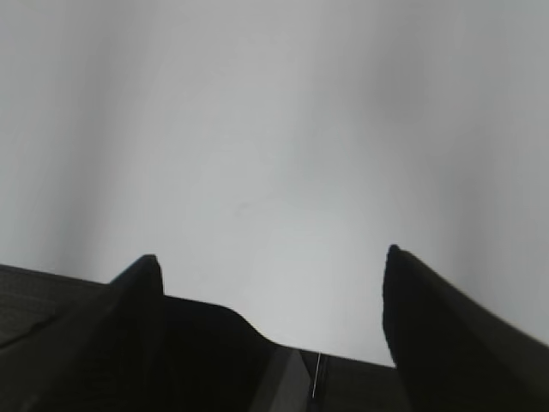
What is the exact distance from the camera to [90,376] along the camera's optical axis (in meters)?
0.07

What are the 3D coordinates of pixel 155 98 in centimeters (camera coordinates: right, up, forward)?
(-11.7, 9.0, 41.0)

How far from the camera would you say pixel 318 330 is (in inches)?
14.82

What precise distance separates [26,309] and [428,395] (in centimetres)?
150.5

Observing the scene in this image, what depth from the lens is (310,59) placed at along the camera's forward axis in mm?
392

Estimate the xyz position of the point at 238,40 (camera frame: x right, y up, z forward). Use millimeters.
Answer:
(-36, 143, 403)

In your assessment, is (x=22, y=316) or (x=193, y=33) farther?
(x=22, y=316)

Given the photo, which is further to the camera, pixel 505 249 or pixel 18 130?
pixel 18 130

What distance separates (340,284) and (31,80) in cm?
36.6

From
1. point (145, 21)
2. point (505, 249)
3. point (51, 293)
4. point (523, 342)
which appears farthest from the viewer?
point (51, 293)

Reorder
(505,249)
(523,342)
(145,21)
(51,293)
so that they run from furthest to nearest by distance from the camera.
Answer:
1. (51,293)
2. (145,21)
3. (505,249)
4. (523,342)

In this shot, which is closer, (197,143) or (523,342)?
(523,342)

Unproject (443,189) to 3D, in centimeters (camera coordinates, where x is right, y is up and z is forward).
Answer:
(14.6, 0.1, 36.8)

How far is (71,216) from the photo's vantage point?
1.361 ft

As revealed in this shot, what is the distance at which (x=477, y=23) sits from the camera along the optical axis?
373 millimetres

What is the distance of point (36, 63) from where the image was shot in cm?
43.0

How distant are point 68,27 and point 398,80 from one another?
0.33 m

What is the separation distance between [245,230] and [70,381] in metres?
0.32

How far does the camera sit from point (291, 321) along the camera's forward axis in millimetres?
380

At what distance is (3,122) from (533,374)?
0.49m

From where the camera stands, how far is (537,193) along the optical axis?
1.173 ft

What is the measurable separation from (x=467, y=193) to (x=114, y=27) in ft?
1.21

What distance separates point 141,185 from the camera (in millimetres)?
407
